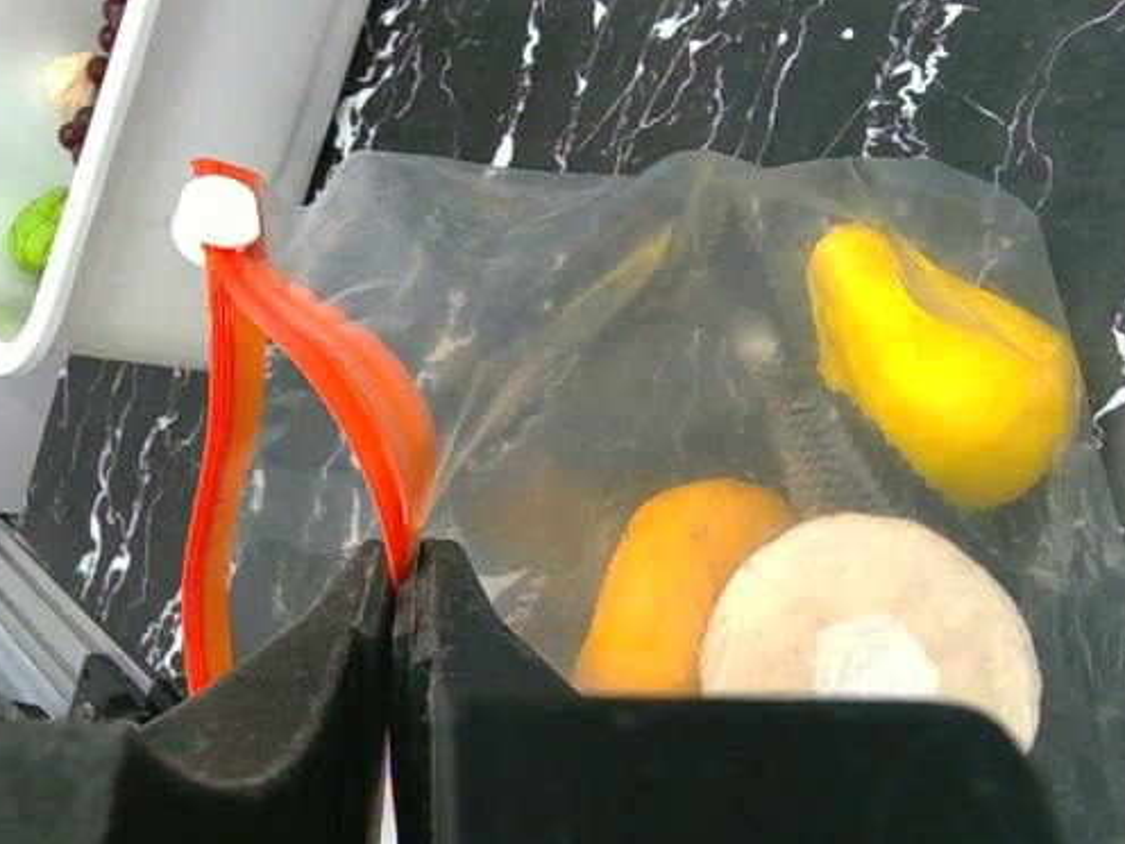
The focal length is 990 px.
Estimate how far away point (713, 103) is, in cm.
40.5
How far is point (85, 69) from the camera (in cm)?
66.7
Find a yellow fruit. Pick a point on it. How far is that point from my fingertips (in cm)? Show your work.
Where the fingertips would meet: at (400, 557), depth ≈ 14.9 cm
Yellow fruit: at (944, 366), depth ≈ 26.0 cm
Forward = object depth - fingertip depth = 26.0 - 14.9 = 11.1 cm
Right of the fingertips ≈ 13.8 cm
Down from the fingertips ≈ -3.8 cm
Total distance = sqrt(forward^2 + right^2 + down^2) = sqrt(11.1^2 + 13.8^2 + (-3.8)^2) = 18.1 cm
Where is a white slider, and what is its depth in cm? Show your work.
Location: (221, 218)
Edge pixels: (172, 233), (258, 197)
Apparent span = sqrt((258 - 172)^2 + (233 - 197)^2) = 93 px
Real span ≈ 1.7 cm
Depth = focal length * real span / apparent span = 990 * 1.7 / 93 = 18.1 cm
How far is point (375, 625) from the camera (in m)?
0.120
